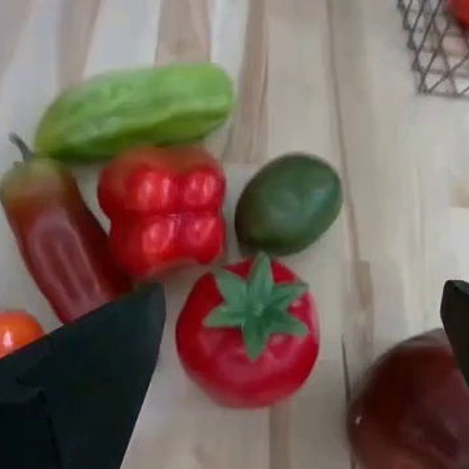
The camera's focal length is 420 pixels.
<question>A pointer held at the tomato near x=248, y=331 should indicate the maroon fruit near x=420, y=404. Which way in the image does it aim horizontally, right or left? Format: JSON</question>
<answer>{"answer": "right"}</answer>
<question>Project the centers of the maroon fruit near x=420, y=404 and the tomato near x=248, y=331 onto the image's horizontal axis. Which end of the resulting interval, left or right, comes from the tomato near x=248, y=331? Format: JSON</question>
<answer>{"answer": "left"}</answer>
